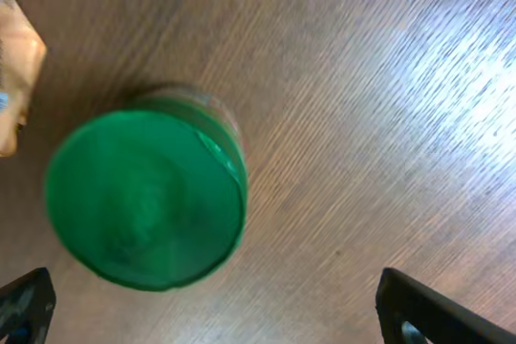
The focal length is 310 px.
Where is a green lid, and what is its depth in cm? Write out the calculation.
Pixel: (146, 187)
Edge pixels: (116, 111), (185, 284)
Apparent span = sqrt((185 - 116)**2 + (284 - 111)**2) = 186 px
Real span ~ 6.4 cm
Distance = focal length * real span / apparent span = 310 * 6.4 / 186 = 10.7 cm
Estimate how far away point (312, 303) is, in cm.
21.7
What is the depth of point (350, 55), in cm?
15.8
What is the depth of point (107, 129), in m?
0.09
